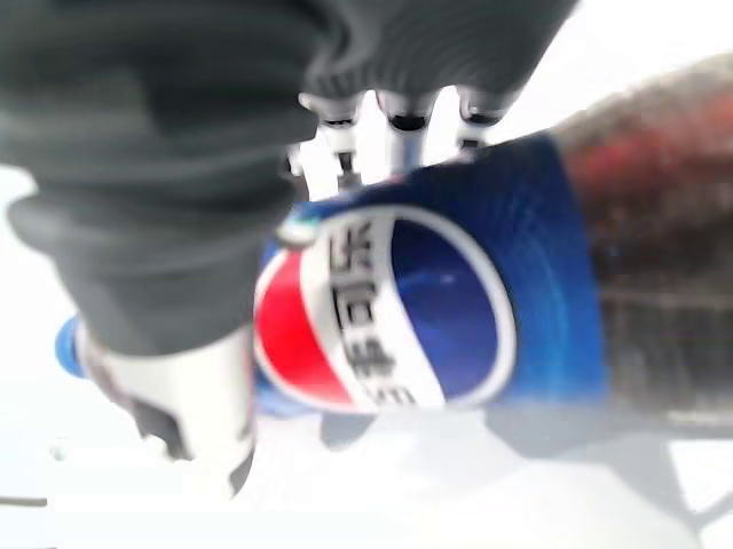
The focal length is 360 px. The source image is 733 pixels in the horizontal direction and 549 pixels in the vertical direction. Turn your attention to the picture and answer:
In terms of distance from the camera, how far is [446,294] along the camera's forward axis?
8.5cm

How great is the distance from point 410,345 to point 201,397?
5.0 centimetres

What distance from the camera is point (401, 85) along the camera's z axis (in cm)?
7.7

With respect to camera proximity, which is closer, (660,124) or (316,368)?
(660,124)

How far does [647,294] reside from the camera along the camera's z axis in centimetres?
7.2

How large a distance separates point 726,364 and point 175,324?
105 mm

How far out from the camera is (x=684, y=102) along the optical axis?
70 millimetres

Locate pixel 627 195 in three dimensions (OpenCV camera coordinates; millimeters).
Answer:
(55, -19, 72)

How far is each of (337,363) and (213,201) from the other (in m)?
0.06

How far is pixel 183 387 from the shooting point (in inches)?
2.96

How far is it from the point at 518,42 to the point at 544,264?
4.5 centimetres

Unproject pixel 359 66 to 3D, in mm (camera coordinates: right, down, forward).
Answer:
(2, -43, 69)

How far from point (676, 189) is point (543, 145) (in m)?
0.03

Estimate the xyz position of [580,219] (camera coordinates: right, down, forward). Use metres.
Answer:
(0.049, -0.015, 0.076)

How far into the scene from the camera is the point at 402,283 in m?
0.09

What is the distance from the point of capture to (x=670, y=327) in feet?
0.24

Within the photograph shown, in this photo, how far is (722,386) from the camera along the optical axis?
7.1 cm

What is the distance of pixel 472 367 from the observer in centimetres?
8.8

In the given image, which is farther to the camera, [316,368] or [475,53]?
[316,368]

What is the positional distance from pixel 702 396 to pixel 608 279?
0.101 ft
